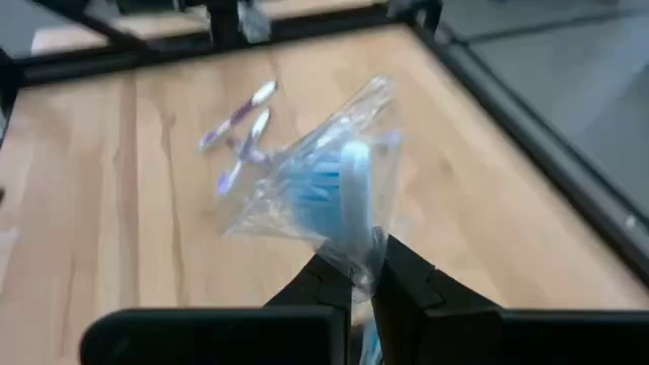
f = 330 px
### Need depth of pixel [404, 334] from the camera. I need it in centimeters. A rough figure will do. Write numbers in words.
seven centimetres

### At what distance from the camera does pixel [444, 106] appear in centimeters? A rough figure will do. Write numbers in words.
fifty-four centimetres

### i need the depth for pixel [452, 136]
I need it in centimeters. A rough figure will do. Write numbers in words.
fifty centimetres

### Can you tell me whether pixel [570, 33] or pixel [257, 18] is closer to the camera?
pixel [257, 18]

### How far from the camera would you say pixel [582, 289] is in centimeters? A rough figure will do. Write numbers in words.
thirty-seven centimetres

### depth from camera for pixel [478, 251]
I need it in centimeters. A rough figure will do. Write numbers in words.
thirty-nine centimetres

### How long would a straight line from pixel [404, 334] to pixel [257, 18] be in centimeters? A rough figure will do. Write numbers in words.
sixty-six centimetres

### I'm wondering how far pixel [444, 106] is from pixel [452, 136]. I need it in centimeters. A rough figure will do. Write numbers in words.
seven centimetres

